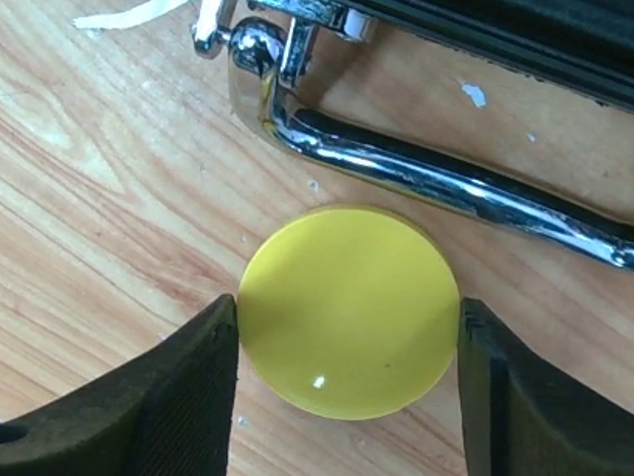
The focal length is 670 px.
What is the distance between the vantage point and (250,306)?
15.0 cm

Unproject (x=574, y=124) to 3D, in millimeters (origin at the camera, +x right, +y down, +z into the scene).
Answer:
(56, -25, 140)

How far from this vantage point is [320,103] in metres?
0.145

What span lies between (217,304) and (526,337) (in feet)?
0.235

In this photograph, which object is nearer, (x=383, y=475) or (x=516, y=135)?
(x=516, y=135)

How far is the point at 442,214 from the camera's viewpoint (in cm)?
14.9

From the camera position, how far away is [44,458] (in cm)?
6.7

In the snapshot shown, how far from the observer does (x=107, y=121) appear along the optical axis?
15.2cm

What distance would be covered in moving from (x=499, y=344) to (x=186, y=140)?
8.2 centimetres

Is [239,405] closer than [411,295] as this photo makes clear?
No

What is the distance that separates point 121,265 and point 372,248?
0.061m

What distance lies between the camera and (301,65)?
112 millimetres

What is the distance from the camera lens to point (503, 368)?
101 mm

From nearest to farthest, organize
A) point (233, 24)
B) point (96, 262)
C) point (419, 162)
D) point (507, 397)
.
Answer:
point (507, 397) < point (233, 24) < point (419, 162) < point (96, 262)

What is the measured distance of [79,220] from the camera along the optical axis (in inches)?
6.29

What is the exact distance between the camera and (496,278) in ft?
0.497

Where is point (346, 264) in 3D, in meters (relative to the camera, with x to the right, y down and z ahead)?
(0.007, 0.006, 0.145)

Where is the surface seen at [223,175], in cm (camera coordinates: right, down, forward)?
(-2.0, -1.4, 15.3)

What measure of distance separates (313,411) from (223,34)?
0.085 m

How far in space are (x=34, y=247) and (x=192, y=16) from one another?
6.6 centimetres

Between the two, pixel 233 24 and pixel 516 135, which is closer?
pixel 233 24

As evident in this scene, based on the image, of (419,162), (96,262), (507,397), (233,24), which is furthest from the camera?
(96,262)

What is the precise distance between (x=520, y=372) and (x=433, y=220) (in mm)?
57
